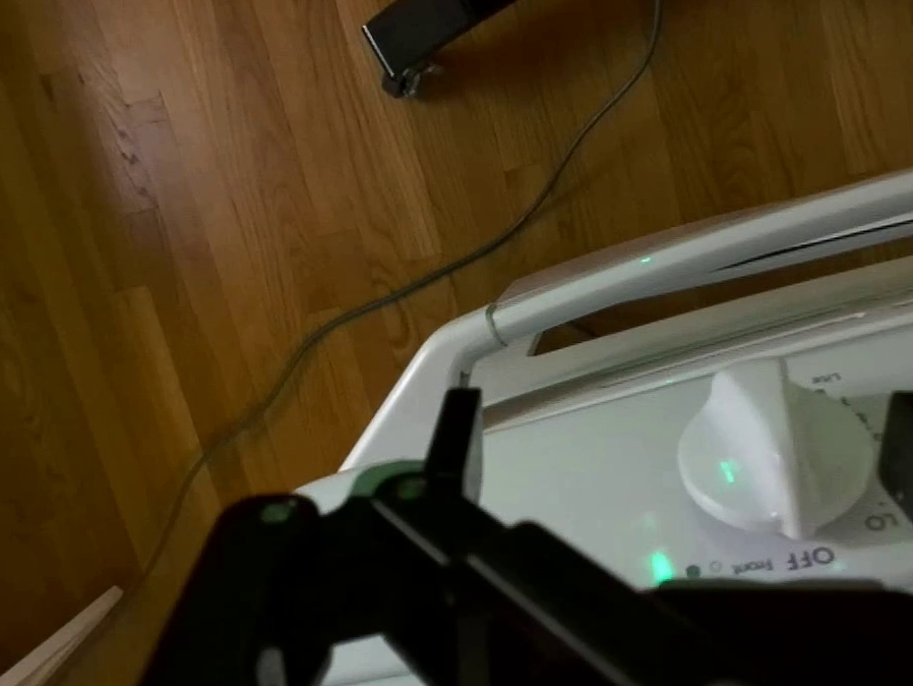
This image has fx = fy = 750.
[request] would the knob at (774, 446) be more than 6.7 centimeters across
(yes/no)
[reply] no
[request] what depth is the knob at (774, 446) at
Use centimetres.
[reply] 18.6
